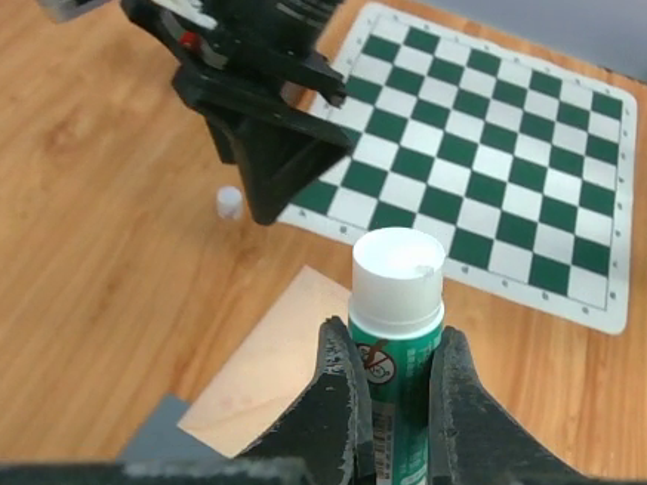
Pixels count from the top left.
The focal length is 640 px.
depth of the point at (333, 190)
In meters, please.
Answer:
0.581 meters
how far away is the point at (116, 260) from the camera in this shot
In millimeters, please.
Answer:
519 millimeters
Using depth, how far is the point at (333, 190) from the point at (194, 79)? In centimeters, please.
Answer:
29.1 centimeters
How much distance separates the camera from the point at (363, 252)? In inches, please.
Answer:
4.7 inches
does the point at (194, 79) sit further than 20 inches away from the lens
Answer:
no
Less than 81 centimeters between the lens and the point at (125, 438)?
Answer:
yes
